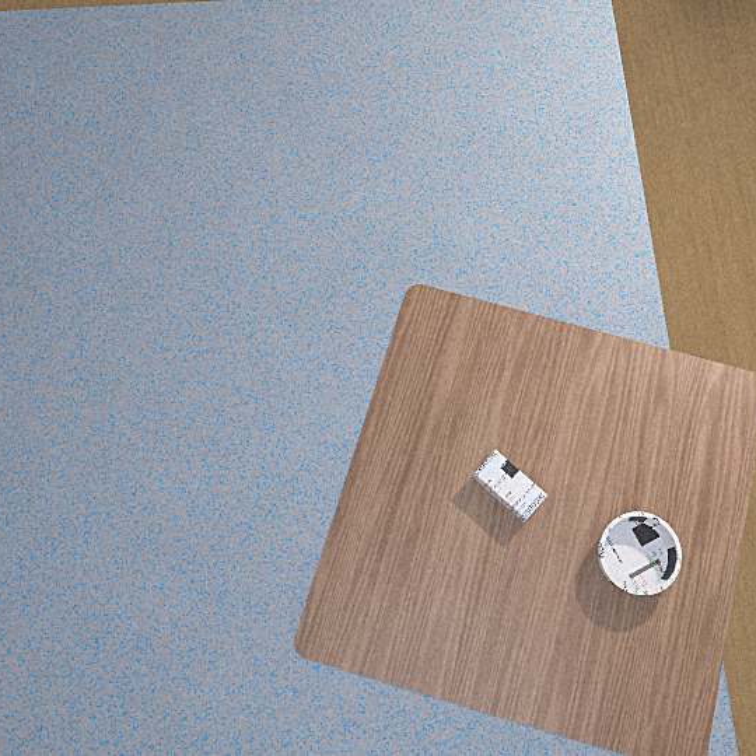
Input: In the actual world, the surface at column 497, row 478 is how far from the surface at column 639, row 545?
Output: 13.0 cm
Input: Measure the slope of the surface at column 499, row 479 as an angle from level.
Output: 0 deg
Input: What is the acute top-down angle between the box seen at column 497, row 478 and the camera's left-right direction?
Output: 43 deg
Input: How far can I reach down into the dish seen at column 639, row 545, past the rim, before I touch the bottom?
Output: 1.9 cm
